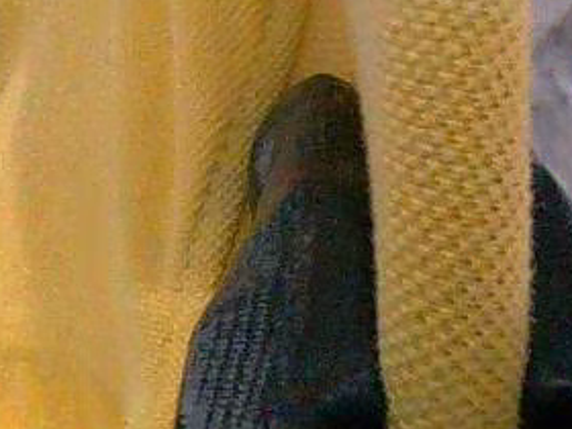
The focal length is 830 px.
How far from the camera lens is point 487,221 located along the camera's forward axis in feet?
0.191

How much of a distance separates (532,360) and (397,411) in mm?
10

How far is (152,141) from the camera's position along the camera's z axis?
11.1cm

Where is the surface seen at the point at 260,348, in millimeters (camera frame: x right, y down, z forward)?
(-2, 9, 61)

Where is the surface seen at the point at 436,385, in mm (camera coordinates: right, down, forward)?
(11, 12, 59)

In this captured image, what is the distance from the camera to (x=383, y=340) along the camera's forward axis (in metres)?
0.061

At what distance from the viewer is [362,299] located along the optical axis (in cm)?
6.3

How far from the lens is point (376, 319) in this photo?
0.062m

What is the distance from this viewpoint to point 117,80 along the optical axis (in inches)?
4.60

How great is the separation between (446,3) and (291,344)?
0.027m

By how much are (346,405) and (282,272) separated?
0.012 metres

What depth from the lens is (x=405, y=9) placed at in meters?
0.059

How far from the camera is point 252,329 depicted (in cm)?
6.2

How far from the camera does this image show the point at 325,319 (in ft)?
0.201

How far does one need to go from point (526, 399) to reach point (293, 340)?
0.017 meters

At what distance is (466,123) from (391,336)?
0.016m

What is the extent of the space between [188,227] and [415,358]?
51mm

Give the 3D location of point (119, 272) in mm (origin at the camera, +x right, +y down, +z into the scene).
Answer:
(-22, 8, 115)
